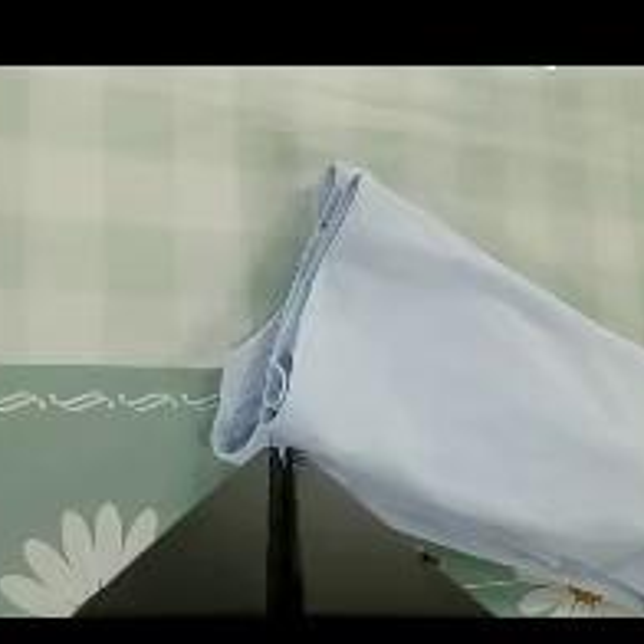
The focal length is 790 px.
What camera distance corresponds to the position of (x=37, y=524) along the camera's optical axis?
1.248ft

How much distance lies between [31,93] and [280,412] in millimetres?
215

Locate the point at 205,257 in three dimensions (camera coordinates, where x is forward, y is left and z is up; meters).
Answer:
(0.443, 0.065, 0.036)

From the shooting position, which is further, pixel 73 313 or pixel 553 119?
pixel 553 119

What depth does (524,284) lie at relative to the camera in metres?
0.485

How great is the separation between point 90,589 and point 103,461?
64mm

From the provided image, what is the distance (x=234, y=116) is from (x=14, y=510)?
0.823 ft

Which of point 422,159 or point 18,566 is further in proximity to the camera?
point 422,159

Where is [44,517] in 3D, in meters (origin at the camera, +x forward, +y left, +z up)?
(0.382, 0.137, -0.097)

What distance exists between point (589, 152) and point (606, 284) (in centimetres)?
9.7

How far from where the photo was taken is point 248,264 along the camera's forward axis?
454 millimetres

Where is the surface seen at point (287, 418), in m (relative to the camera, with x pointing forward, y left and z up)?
(0.428, 0.019, -0.053)

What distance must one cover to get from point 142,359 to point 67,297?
5.1cm

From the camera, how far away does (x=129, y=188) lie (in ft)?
1.414

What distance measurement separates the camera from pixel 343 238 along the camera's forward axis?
0.458 metres

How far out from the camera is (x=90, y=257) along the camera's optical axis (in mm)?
415

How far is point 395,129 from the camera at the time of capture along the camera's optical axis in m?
0.515

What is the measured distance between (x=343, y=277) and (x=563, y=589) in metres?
0.249

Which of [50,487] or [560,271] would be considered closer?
[50,487]

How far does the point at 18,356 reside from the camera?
1.281 ft

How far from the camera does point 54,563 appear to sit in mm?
380
